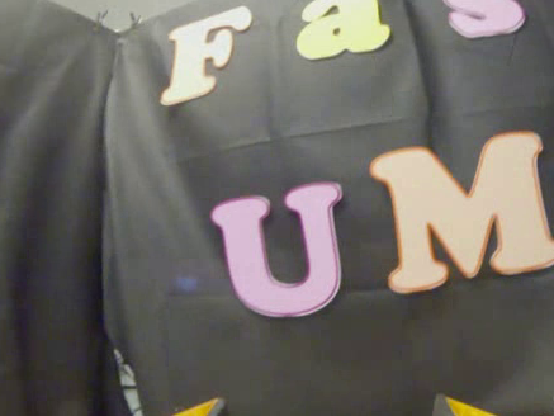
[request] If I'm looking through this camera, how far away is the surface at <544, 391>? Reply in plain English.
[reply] The surface at <544, 391> sits about 0.653 m away.
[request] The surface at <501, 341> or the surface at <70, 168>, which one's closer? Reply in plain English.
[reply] The surface at <501, 341> sits closer.
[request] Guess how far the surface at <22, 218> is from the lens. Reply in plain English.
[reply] Estimated at 0.912 m.
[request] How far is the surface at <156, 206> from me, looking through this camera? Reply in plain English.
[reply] Depth: 1.164 m.
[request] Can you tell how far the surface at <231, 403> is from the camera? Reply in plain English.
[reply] About 0.936 m.
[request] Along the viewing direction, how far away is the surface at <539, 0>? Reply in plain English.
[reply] 0.869 m or so.
